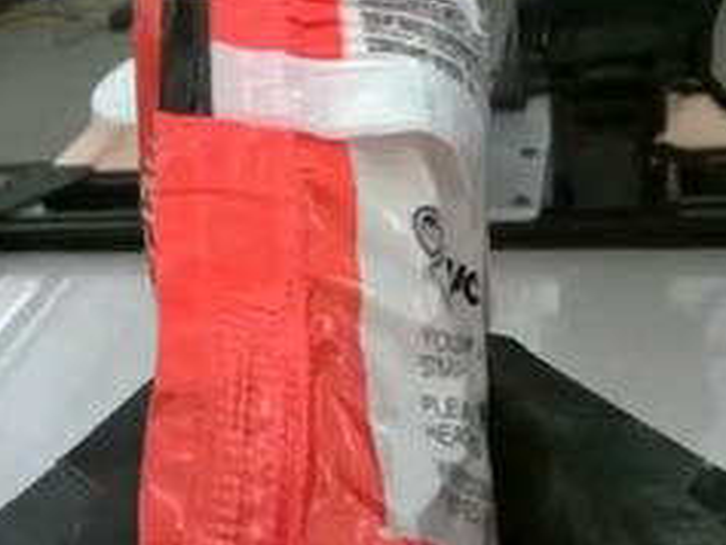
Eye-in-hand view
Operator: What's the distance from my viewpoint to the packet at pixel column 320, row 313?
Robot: Approximately 8.3 centimetres.
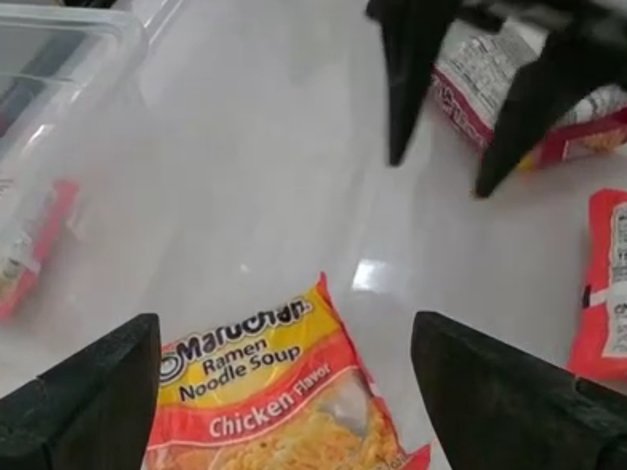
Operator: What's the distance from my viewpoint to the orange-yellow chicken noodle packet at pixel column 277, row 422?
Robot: Approximately 25.0 centimetres.
